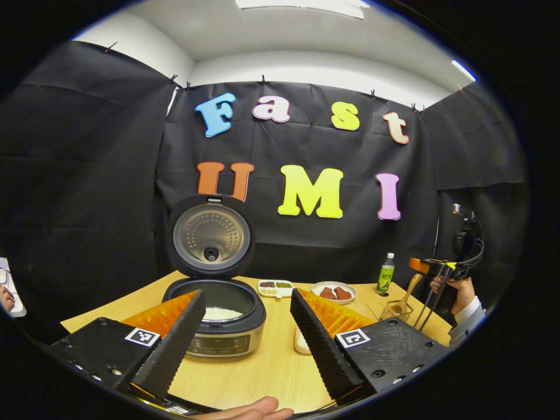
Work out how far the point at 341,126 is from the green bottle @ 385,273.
Just about 89.9cm.
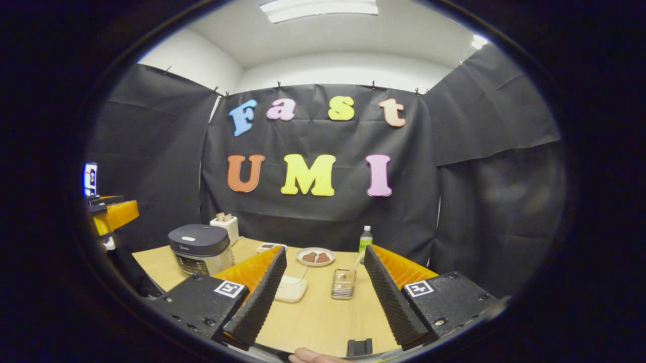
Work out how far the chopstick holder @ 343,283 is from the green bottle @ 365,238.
Just about 33.7cm.
